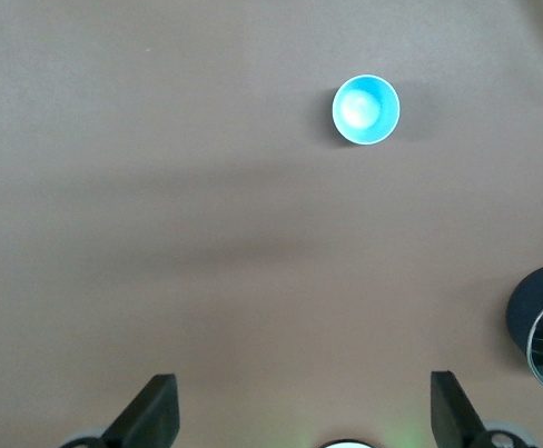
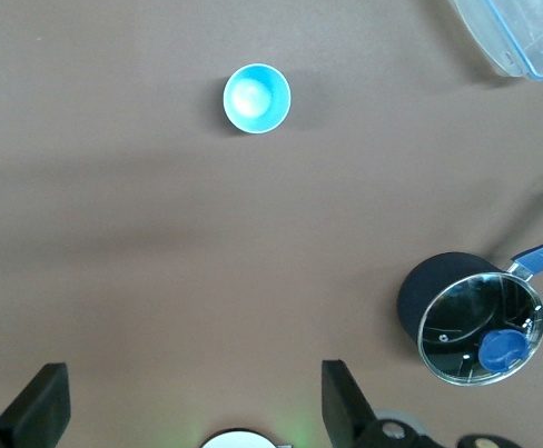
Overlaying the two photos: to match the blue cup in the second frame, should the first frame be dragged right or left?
left
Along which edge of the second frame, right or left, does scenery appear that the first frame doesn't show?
right
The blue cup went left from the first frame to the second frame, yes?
yes
